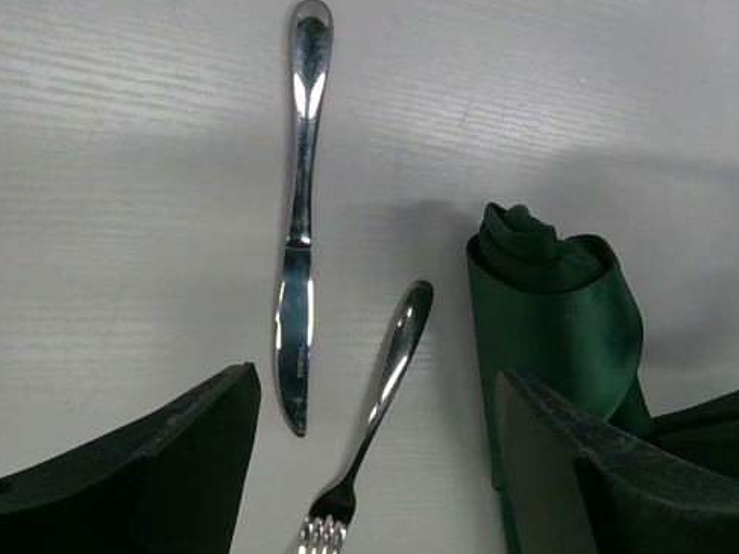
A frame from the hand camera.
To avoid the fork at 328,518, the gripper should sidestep right.
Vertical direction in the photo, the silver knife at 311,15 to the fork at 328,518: down.
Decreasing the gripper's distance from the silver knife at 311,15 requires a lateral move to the left.
